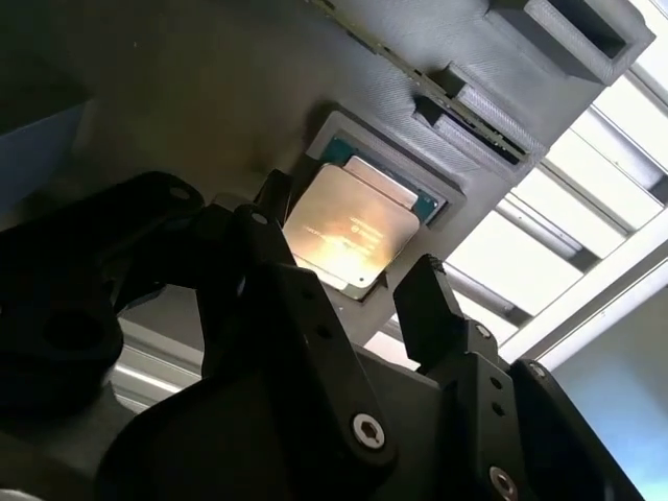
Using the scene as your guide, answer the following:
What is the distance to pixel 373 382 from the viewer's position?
0.271 ft

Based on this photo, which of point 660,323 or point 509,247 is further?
point 660,323

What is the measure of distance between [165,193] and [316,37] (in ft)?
0.23

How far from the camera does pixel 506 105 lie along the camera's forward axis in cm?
13.9

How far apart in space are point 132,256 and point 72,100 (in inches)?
3.18

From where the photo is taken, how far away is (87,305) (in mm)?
65

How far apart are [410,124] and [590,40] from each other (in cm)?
5.6

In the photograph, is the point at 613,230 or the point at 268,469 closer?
the point at 268,469

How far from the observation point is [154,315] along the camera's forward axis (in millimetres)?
189

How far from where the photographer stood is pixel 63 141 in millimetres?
137

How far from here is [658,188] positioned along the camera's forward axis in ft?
0.55

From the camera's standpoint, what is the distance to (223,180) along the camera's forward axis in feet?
0.51

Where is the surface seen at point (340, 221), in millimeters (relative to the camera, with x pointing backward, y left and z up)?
(-147, -3, 10)

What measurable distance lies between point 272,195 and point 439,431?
0.08 meters

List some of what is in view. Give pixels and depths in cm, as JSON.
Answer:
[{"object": "cpu", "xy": [350, 223], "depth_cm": 14.7}]

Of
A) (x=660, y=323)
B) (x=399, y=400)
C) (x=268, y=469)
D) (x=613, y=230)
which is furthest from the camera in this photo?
(x=660, y=323)

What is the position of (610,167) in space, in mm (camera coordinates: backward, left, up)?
(-161, -109, 33)

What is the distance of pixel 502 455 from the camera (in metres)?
0.07
